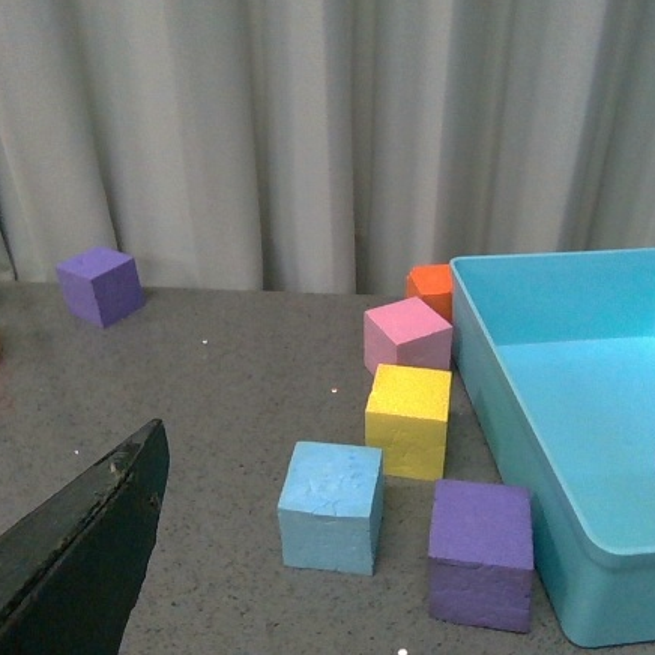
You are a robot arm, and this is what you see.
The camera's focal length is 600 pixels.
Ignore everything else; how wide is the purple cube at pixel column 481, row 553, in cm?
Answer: It's about 5.7 cm across.
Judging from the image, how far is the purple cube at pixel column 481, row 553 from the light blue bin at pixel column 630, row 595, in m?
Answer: roughly 0.078 m
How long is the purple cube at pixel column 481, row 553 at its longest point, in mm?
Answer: 81 mm or so.
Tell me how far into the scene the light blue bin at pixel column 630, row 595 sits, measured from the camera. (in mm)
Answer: Estimated at 309 mm.
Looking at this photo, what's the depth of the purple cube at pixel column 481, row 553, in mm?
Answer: 331 mm or so.
